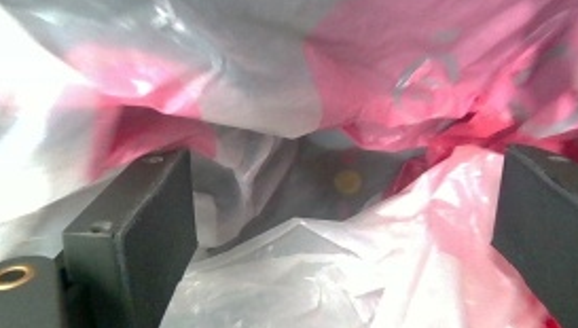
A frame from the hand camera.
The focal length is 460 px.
Q: Is pixel x=568, y=242 out past 7.5 in from the camera? (yes/no)
A: No.
Q: Can you tell me which is farther away, pixel x=174, y=214 or pixel x=111, y=235?
A: pixel x=174, y=214
Q: the depth at pixel x=70, y=271, in inches? Digits only.
A: 3
